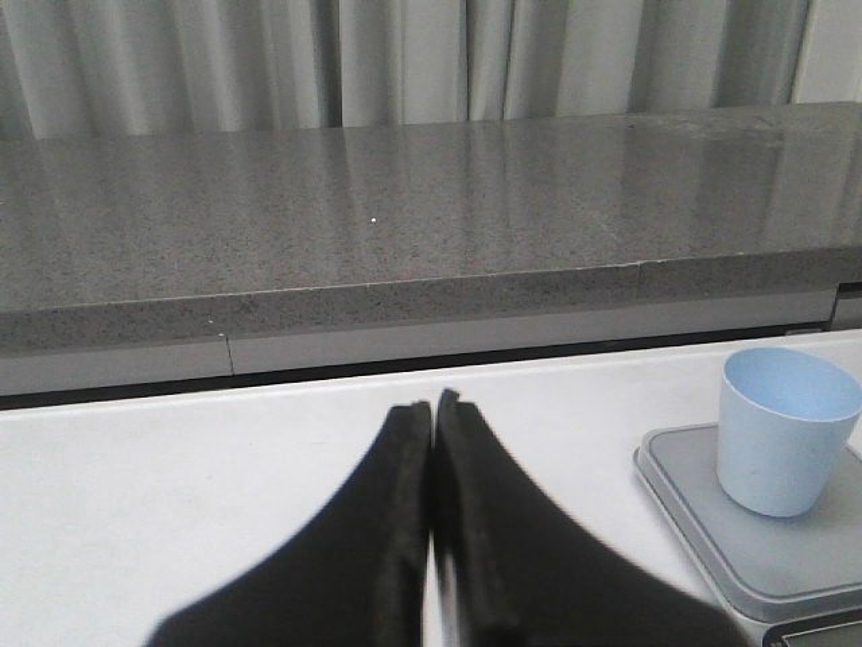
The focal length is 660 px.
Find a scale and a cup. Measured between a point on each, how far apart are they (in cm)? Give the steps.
Scale: at (785, 576), depth: about 36.4 cm
Cup: at (764, 450), depth: about 37.2 cm
Difference across the image: about 6.7 cm
Depth difference = 37.2 - 36.4 = 0.8 cm
Distance = sqrt(difference across the image^2 + depth difference^2) = sqrt(6.7^2 + 0.8^2) = 6.7 cm
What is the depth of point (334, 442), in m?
0.521
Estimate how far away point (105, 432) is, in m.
0.537
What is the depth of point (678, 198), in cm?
74.9
